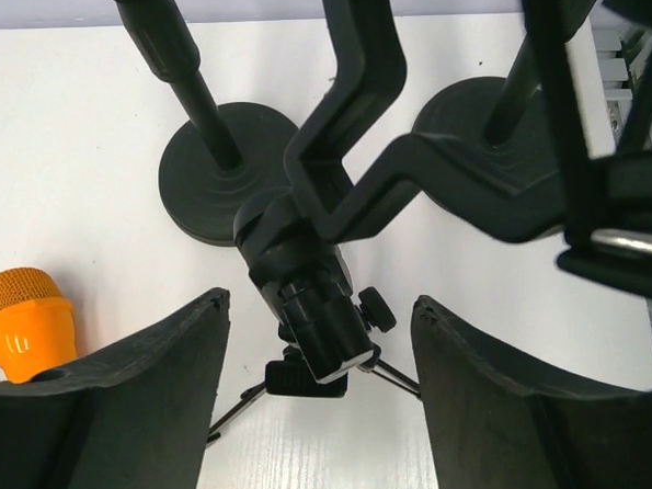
Question: From where this photo was taken, how far away is the tripod stand near x=313, y=317?
(A) 40 mm (B) 73 mm
Answer: (B) 73 mm

Question: What distance separates the point at x=78, y=38 from the camera?
(A) 220 mm (B) 370 mm (C) 131 mm (D) 622 mm
Answer: (B) 370 mm

Question: Is the point at x=249, y=224 further away from the camera than the point at x=367, y=454?
(A) Yes (B) No
Answer: (B) No

Question: Tell me how far into the scene the point at x=339, y=319 sits, measured from the camera.
(A) 177 mm (B) 72 mm (C) 113 mm
Answer: (B) 72 mm

Question: Which is the closer of the two, the point at x=416, y=257 or the point at x=482, y=70?
(A) the point at x=482, y=70 (B) the point at x=416, y=257
Answer: (B) the point at x=416, y=257

Question: How far apart are the tripod stand near x=313, y=317 and the point at x=482, y=70 in real space, point to point?
(A) 179 mm (B) 103 mm (C) 312 mm
Answer: (C) 312 mm

Question: Using depth, how far is the point at x=78, y=38 from the point at x=261, y=245?
(A) 400 mm (B) 1035 mm (C) 643 mm
Answer: (A) 400 mm

